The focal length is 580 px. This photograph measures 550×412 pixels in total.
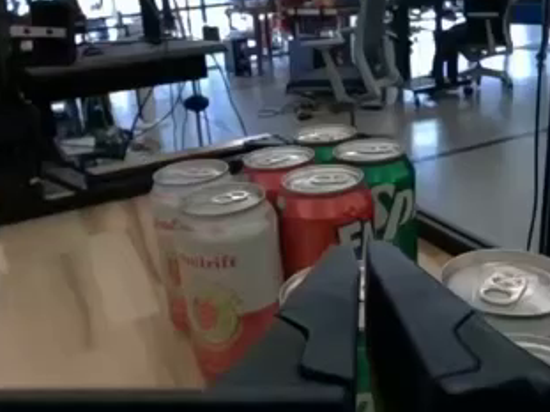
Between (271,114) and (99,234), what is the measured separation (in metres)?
3.14

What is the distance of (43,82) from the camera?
104.4 centimetres

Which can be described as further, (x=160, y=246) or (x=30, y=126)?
(x=30, y=126)

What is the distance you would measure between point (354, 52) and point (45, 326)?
10.840 ft

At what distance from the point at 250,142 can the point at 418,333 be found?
87.0 centimetres

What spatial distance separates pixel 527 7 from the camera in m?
4.23

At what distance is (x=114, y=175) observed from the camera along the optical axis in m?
0.81

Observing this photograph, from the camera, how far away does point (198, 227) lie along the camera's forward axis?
338 millimetres

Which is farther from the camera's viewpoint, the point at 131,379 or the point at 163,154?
the point at 163,154

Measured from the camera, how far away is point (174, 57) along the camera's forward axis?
111.5 centimetres

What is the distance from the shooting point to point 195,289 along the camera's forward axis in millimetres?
346

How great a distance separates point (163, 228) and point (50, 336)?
0.453 ft

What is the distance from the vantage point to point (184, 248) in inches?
13.41

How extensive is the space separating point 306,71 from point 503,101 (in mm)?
1489

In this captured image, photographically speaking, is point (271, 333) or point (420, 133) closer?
point (271, 333)

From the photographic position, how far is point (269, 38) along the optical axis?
455.4 centimetres

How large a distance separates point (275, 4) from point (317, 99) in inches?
40.56

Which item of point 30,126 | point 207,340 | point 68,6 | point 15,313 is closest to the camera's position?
point 207,340

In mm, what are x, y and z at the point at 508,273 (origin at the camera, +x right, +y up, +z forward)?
(96, -27, 235)

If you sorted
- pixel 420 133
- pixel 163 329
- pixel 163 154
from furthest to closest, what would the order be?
1. pixel 420 133
2. pixel 163 154
3. pixel 163 329

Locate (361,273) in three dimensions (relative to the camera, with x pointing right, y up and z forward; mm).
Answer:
(14, -11, 93)

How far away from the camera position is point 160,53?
1.11 meters

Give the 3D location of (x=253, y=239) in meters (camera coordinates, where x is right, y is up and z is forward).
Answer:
(-0.013, -0.020, 0.346)
